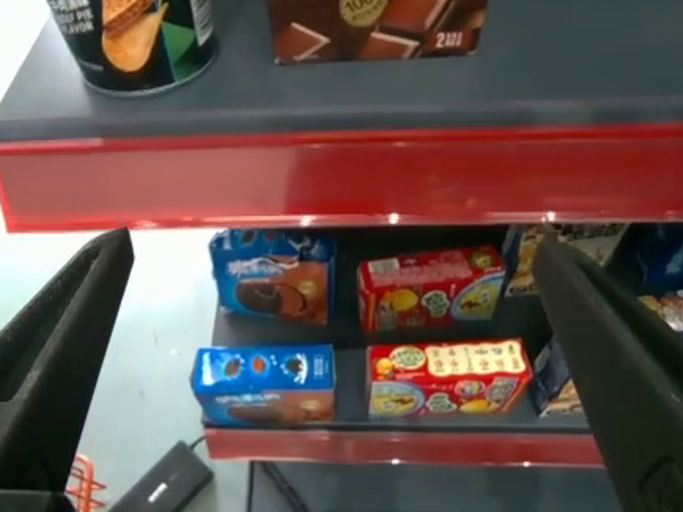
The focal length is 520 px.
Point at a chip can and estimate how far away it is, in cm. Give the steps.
Location: (139, 32)
Opposite edges: (66, 43), (216, 43)
Size in pixels = 216 - 66 = 150 px
Actual size ≈ 6.2 cm
Distance = focal length · actual size / size in pixels = 520 · 6.2 / 150 = 21.5 cm
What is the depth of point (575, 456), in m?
0.530
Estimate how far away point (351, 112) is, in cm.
20.7
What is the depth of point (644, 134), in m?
0.197
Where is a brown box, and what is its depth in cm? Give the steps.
Location: (331, 24)
Opposite edges: (271, 27), (482, 27)
Size in pixels = 482 - 271 = 211 px
Actual size ≈ 8.7 cm
Distance = focal length · actual size / size in pixels = 520 · 8.7 / 211 = 21.4 cm
